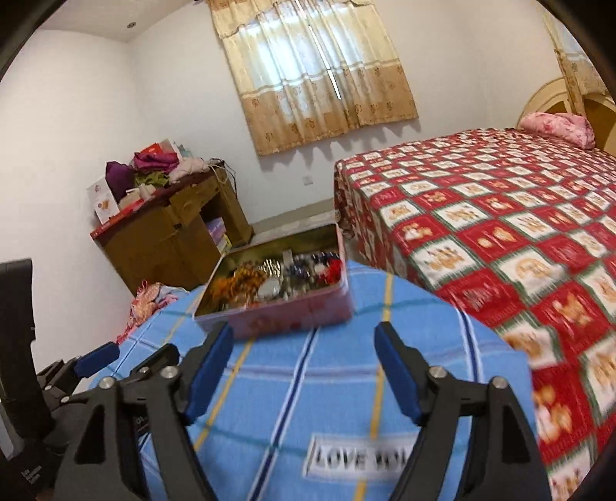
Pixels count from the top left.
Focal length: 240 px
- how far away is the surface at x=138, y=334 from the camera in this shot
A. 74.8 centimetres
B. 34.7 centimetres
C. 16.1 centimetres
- B
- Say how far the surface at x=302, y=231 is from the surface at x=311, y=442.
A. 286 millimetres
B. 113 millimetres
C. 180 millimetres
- A
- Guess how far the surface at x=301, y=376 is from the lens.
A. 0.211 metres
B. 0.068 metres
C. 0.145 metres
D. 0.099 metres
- A
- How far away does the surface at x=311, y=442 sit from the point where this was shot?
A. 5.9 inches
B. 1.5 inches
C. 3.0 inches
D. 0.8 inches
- A
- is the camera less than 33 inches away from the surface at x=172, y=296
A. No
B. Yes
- A
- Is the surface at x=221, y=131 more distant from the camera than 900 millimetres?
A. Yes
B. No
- A
